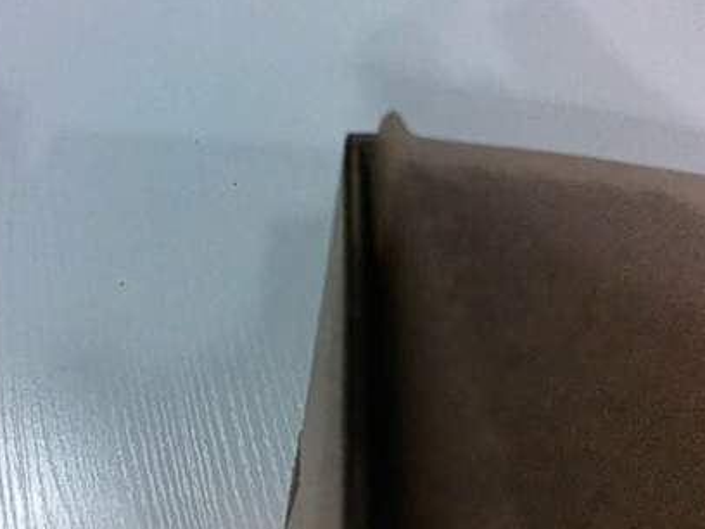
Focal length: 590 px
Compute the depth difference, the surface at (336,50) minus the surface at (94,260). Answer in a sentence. The surface at (336,50) sits 6.4 centimetres further back.
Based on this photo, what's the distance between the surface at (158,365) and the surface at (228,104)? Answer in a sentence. That's roughly 12.9 centimetres.
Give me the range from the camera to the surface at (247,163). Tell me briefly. 26.4 centimetres.
